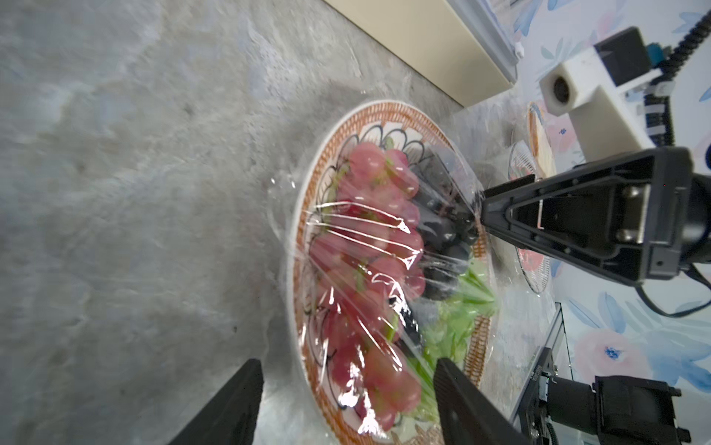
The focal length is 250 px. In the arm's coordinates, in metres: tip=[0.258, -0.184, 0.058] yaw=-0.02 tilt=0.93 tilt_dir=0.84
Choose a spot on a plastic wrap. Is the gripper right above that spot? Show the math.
Plastic wrap: pixel (369, 238)
Where the gripper would land: (291, 343)
Gap right in the image ~ 0.013 m
Gap up in the image ~ 0.048 m
Image right, in the arm's axes = (cos(yaw), sin(yaw)) = (cos(-0.02), sin(-0.02)) = (1.000, -0.020)
Image up, in the arm's axes = (-sin(yaw), cos(yaw)) = (0.020, 1.000)
Move = gap right * image right + gap up * image up = 0.013 * (1.000, -0.020) + 0.048 * (0.020, 1.000) = (0.014, 0.048) m
Goal = tip + move = (0.258, -0.184) + (0.014, 0.048) = (0.272, -0.136) m
Distance to move = sqrt(0.014**2 + 0.048**2) = 0.050 m
Lined up (within 0.02 m)? 0.050 >= 0.02, so no
